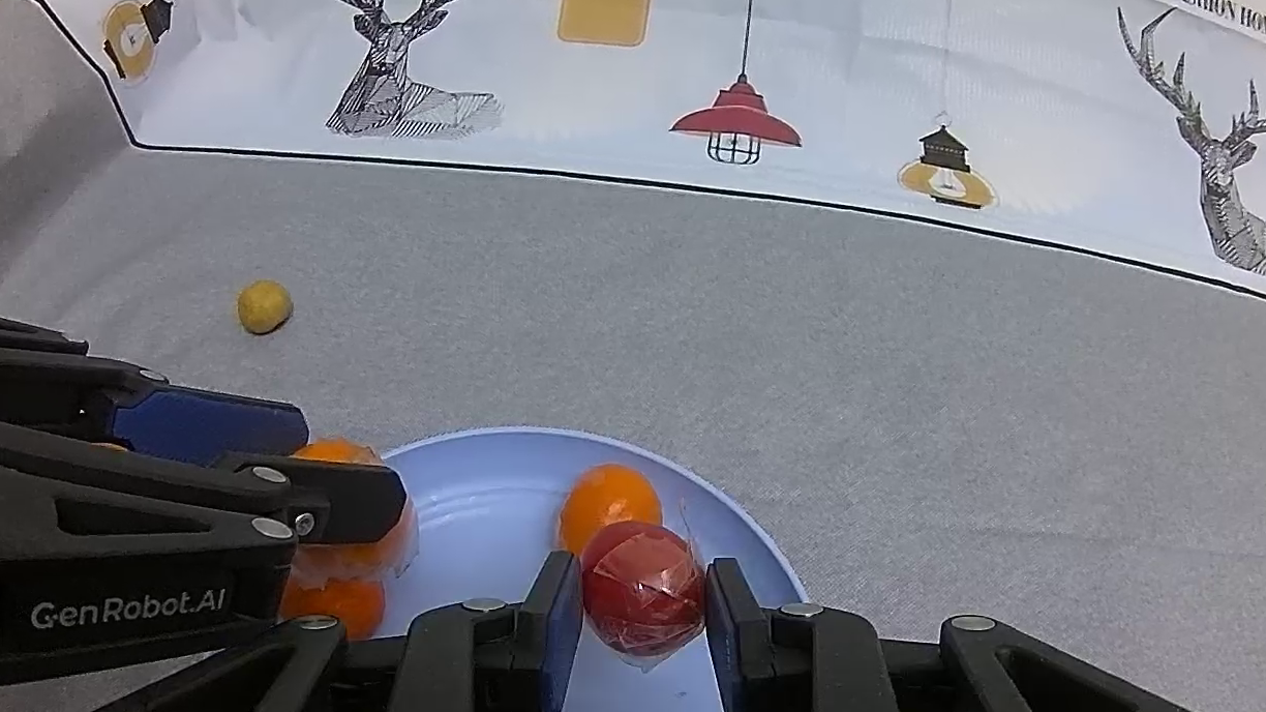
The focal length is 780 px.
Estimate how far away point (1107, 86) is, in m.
0.448
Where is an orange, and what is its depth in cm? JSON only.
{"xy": [608, 495], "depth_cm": 25.7}
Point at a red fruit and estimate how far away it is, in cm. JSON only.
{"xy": [642, 574], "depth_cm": 14.1}
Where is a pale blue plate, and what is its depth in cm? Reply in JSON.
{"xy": [487, 491], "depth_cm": 28.3}
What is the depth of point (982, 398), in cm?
33.4
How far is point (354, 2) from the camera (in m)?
0.511
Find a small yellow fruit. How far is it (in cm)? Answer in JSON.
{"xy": [264, 303], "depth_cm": 34.3}
